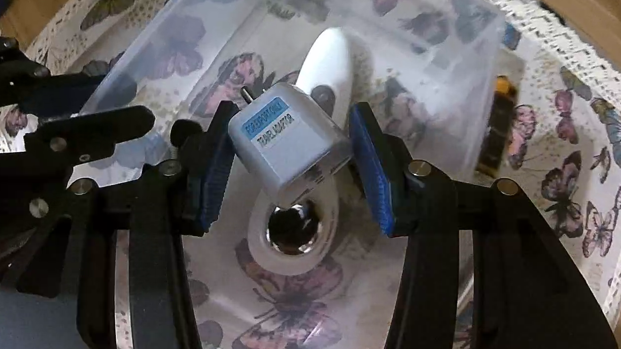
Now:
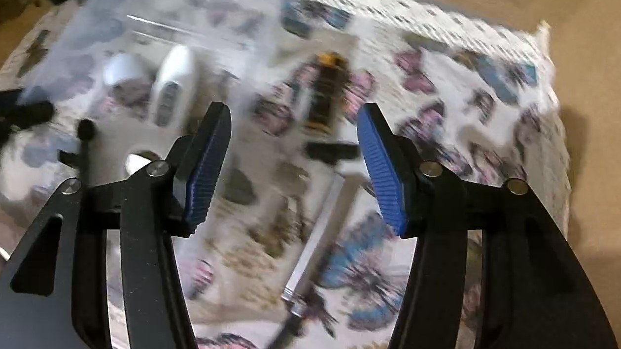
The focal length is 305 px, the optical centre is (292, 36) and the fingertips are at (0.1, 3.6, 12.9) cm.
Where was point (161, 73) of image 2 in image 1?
[307, 66]
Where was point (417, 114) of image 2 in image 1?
[561, 165]
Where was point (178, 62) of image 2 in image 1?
[331, 55]
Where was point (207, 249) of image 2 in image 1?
[340, 306]
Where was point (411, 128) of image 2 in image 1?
[555, 179]
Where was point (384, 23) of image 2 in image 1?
[547, 52]
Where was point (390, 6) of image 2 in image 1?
[554, 34]
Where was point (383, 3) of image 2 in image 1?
[551, 29]
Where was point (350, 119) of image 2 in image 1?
[511, 163]
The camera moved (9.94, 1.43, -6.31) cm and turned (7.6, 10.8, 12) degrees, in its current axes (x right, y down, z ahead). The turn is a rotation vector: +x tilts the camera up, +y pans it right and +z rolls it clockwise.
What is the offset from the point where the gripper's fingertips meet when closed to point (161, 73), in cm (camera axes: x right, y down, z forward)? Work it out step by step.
Same point in image 1: (307, 66)
Lens distortion: too large to triangulate
Depth by eye ≈ 24.0 cm
Right of the camera ≈ -11.1 cm
Down from the camera ≈ 3.1 cm
Offset = (right, down, depth) - fingertips = (-11.1, 3.1, 24.0) - (0.1, 3.6, 12.9) = (-11.2, -0.5, 11.1) cm
Would the fingertips close on that exact spot? no
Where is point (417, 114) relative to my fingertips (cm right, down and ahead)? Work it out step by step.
Same point in image 1: (561, 165)
Lens distortion: too large to triangulate
Depth by eye ≈ 25.3 cm
Right of the camera ≈ 11.3 cm
Down from the camera ≈ 7.1 cm
Offset = (right, down, depth) - fingertips = (11.3, 7.1, 25.3) - (0.1, 3.6, 12.9) = (11.2, 3.5, 12.4) cm
Would the fingertips close on that exact spot? no
